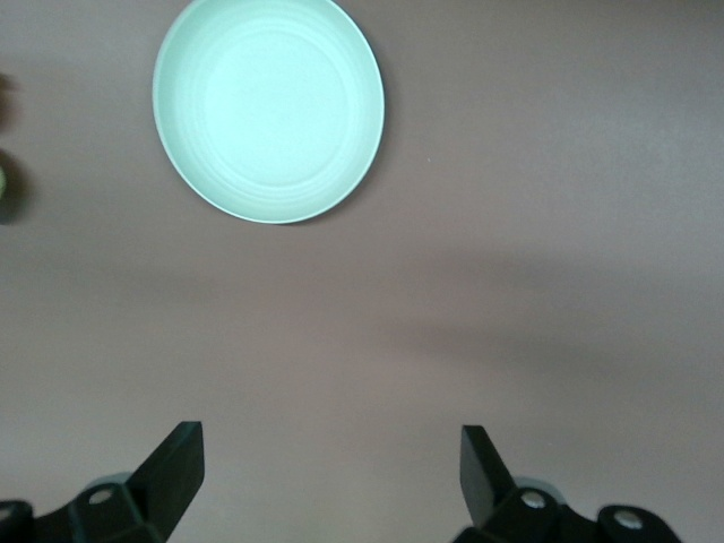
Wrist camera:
- the plate at (x=269, y=95) up/down offset (gripper frame) (m; count down as positive): -0.21
- camera range to the plate at (x=269, y=95) (m): 0.45
- L/R offset to the plate at (x=269, y=95) (m; count right as positive): -0.08
